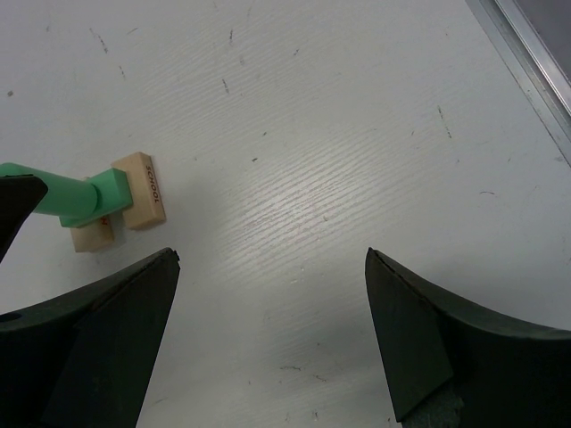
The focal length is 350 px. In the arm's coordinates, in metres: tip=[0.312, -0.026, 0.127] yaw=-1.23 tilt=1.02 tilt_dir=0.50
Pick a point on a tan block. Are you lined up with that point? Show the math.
Tan block: pixel (144, 189)
Going straight down, the gripper lands at: (315, 259)
Offset right in the image ~ -0.137 m
Offset up in the image ~ 0.054 m
Image right, in the arm's axes = (cos(yaw), sin(yaw)) = (cos(-1.23), sin(-1.23)) = (0.334, -0.942)
Image up, in the arm's axes = (-sin(yaw), cos(yaw)) = (0.942, 0.334)
Move = offset right * image right + offset up * image up = -0.137 * (0.334, -0.942) + 0.054 * (0.942, 0.334) = (0.005, 0.147) m
Target = tip + move = (0.312, -0.026) + (0.005, 0.147) = (0.317, 0.121) m
Distance to move = sqrt(0.005**2 + 0.147**2) = 0.147 m
Lined up (within 0.02 m)? 0.147 >= 0.02, so no
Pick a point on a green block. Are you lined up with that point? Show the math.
Green block: pixel (65, 199)
Going straight down, the gripper lands at: (315, 259)
Offset right in the image ~ -0.168 m
Offset up in the image ~ 0.039 m
Image right, in the arm's axes = (cos(yaw), sin(yaw)) = (cos(-1.23), sin(-1.23)) = (0.334, -0.942)
Image up, in the arm's axes = (-sin(yaw), cos(yaw)) = (0.942, 0.334)
Move = offset right * image right + offset up * image up = -0.168 * (0.334, -0.942) + 0.039 * (0.942, 0.334) = (-0.019, 0.171) m
Target = tip + move = (0.312, -0.026) + (-0.019, 0.171) = (0.293, 0.145) m
Distance to move = sqrt((-0.019)**2 + 0.171**2) = 0.172 m
Lined up (within 0.02 m)? 0.172 >= 0.02, so no
